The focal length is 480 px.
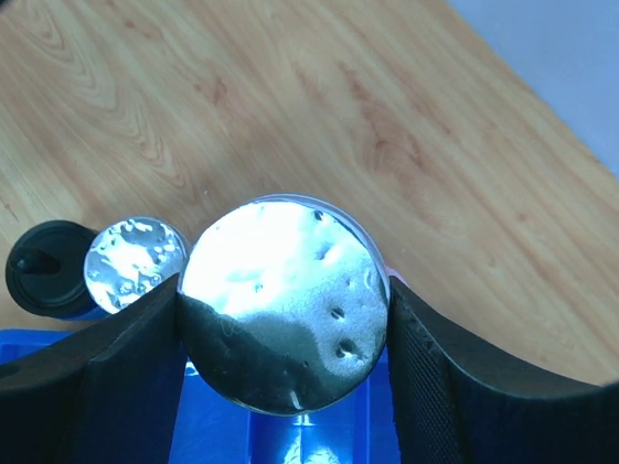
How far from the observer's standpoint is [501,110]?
0.450 m

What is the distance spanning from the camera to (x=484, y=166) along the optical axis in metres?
0.438

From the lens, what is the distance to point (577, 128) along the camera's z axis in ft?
1.447

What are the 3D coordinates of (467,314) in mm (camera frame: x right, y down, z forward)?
(136, 71, 410)

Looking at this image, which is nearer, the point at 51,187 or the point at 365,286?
the point at 365,286

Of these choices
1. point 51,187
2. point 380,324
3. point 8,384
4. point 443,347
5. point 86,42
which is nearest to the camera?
point 8,384

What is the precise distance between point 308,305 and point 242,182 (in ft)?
1.050

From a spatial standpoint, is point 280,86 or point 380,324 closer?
point 380,324

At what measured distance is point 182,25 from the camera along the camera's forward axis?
455 millimetres

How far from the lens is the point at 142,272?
257 mm

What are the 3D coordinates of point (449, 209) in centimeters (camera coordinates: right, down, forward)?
(12.6, -2.0, 42.8)

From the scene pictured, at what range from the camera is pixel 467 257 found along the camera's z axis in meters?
0.420

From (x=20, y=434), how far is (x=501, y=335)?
15.97 inches

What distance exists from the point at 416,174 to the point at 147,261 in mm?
265

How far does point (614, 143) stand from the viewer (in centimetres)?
41.8

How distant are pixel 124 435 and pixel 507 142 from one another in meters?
0.432

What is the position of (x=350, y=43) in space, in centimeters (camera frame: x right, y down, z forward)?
(4.0, -18.4, 45.8)

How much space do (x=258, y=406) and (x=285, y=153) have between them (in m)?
0.333

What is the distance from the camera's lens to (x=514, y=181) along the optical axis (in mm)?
436

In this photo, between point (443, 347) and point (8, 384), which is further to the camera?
point (443, 347)

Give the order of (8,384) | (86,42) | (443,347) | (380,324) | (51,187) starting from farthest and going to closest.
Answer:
(86,42)
(51,187)
(380,324)
(443,347)
(8,384)

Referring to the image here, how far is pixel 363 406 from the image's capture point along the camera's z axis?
0.379 m

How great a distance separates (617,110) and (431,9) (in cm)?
19.6
